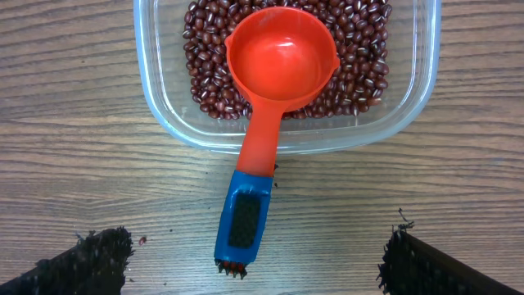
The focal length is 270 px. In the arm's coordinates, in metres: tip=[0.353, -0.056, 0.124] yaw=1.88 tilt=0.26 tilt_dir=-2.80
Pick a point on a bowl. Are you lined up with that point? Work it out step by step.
Bowl: at (309, 135)
Going straight down, the gripper lands at: (260, 200)
Error right in the image ≈ 0.028 m
Error up in the image ≈ 0.031 m
Image right, in the arm's axes = (cos(yaw), sin(yaw)) = (cos(1.88), sin(1.88)) = (-0.304, 0.953)
Image up, in the arm's axes = (-sin(yaw), cos(yaw)) = (-0.953, -0.304)
Move = error right × image right + error up × image up = 0.028 × (-0.304, 0.953) + 0.031 × (-0.953, -0.304) = (-0.038, 0.017) m
Target = tip + move = (0.353, -0.056) + (-0.038, 0.017) = (0.315, -0.039) m
Length of the move = √((-0.038)² + 0.017²) = 0.042 m
Lined up (within 0.02 m)? 0.042 ≥ 0.02, so no
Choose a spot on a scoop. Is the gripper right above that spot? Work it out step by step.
Scoop: at (282, 60)
Going straight down, the gripper lands at: (260, 200)
Error right in the image ≈ 0.014 m
Error up in the image ≈ 0.075 m
Image right, in the arm's axes = (cos(yaw), sin(yaw)) = (cos(1.88), sin(1.88)) = (-0.304, 0.953)
Image up, in the arm's axes = (-sin(yaw), cos(yaw)) = (-0.953, -0.304)
Move = error right × image right + error up × image up = 0.014 × (-0.304, 0.953) + 0.075 × (-0.953, -0.304) = (-0.076, -0.009) m
Target = tip + move = (0.353, -0.056) + (-0.076, -0.009) = (0.277, -0.065) m
Length of the move = √((-0.076)² + (-0.009)²) = 0.077 m
Lined up (within 0.02 m)? 0.077 ≥ 0.02, so no
